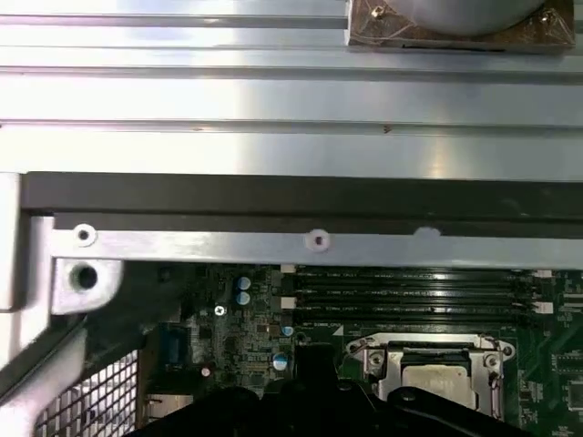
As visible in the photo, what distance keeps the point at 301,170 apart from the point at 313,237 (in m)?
0.185

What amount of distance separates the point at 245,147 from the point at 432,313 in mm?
165

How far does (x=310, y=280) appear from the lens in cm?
22.0

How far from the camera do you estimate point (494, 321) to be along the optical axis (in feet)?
0.719

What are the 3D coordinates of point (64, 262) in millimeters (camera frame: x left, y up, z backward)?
(49, -9, -78)

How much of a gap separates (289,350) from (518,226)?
170 mm

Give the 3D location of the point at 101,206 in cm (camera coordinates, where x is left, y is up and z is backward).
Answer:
(4.0, 0.3, -7.7)

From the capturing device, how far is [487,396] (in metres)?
0.211

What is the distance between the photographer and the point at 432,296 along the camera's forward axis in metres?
0.221

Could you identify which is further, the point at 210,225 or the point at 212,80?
the point at 212,80

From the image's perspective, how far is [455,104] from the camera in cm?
26.0

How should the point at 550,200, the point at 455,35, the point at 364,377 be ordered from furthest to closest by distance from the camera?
the point at 455,35
the point at 364,377
the point at 550,200

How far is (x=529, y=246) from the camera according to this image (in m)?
0.076

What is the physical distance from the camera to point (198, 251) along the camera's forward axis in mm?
77

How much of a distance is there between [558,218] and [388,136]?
0.640ft

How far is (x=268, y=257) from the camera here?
0.077m

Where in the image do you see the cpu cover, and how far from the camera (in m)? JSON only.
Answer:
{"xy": [388, 358], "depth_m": 0.212}

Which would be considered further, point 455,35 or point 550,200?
point 455,35
